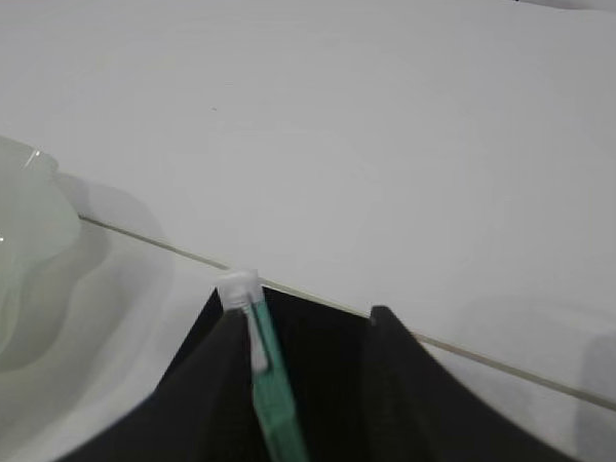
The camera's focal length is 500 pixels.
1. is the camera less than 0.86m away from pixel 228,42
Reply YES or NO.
YES
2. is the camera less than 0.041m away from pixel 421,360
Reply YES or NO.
NO
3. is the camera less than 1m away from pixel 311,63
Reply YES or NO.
YES
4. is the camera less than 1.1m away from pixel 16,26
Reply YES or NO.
YES
